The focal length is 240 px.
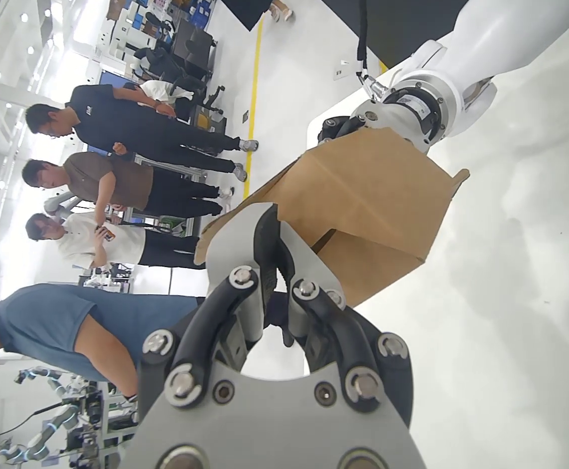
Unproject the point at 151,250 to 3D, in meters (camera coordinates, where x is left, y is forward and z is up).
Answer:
(1.116, 1.959, -0.134)

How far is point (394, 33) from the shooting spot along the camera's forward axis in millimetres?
954

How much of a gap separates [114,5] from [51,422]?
8417 mm

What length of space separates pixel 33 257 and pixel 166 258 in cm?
561.8

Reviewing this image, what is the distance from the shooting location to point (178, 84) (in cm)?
294.7

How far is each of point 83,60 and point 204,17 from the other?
3.31 m

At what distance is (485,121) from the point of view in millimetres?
385

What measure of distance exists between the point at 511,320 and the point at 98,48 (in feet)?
27.82

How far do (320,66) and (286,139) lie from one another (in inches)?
22.41

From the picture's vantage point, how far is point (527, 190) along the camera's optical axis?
338 millimetres

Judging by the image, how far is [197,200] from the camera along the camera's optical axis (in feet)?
7.26

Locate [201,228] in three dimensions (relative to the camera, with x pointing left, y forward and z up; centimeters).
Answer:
(107.7, 306.8, 8.1)

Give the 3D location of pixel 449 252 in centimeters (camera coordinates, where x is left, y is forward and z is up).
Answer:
(-28.0, 41.1, -3.1)

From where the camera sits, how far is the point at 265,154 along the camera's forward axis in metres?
2.13

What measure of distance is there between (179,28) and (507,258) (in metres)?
4.99

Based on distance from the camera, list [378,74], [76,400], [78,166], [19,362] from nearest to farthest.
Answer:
[378,74] → [78,166] → [76,400] → [19,362]

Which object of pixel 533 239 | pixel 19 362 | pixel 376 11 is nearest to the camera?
pixel 533 239

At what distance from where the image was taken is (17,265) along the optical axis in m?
4.77

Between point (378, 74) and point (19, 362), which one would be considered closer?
point (378, 74)

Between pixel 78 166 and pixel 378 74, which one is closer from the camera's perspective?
pixel 378 74

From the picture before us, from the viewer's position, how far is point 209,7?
4.76 metres

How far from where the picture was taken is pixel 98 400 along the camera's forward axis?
285.6 centimetres
